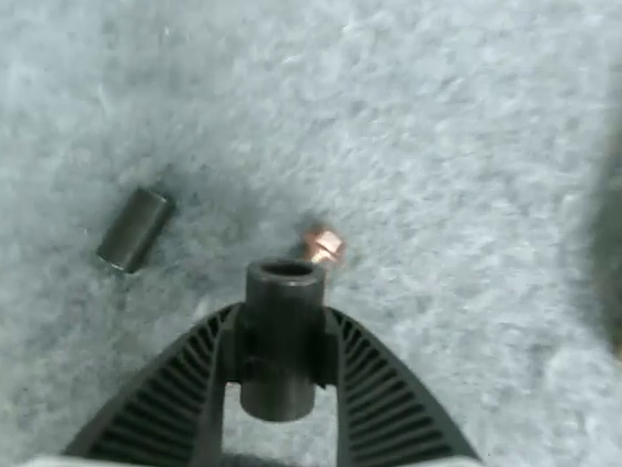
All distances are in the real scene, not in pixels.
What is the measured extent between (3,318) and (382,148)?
0.18 m

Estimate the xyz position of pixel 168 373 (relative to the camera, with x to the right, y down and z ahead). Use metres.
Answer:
(-0.027, 0.027, 0.095)

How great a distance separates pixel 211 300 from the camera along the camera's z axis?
8.07 inches

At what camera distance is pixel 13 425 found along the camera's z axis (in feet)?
0.68

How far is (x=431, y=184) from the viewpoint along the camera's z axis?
0.20 meters

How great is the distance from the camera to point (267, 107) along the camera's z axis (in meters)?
0.22

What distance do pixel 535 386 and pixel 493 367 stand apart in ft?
0.05

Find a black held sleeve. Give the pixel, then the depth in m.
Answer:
[285,343], 0.113 m

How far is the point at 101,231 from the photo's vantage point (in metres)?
0.22

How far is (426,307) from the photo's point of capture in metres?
0.19

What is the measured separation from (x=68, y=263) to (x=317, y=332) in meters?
0.15

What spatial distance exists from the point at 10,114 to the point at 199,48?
0.10 m

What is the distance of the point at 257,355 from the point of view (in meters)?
0.12

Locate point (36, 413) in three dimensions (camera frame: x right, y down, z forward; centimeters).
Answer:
(-11.4, 7.4, 20.6)

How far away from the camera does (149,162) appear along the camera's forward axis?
0.22 metres

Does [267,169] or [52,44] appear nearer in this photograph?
[267,169]

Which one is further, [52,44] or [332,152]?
[52,44]

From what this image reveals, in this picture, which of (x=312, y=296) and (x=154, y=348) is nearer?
(x=312, y=296)
